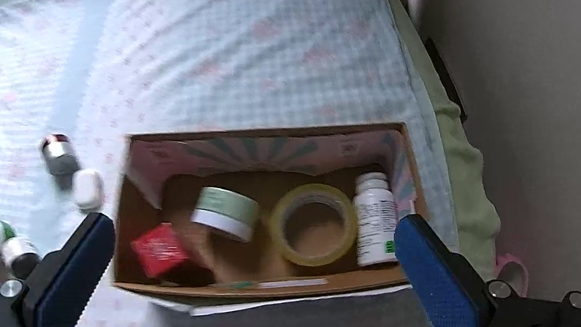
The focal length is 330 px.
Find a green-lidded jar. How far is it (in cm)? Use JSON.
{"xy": [227, 211], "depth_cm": 33.1}
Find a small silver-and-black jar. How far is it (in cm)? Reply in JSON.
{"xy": [21, 254], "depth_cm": 33.6}
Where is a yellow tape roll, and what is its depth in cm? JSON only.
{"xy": [314, 232], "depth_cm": 36.1}
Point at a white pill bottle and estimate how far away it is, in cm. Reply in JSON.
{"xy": [374, 219], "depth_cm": 32.4}
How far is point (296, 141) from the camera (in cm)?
34.2
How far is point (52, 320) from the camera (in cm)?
6.3
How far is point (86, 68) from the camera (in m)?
0.53
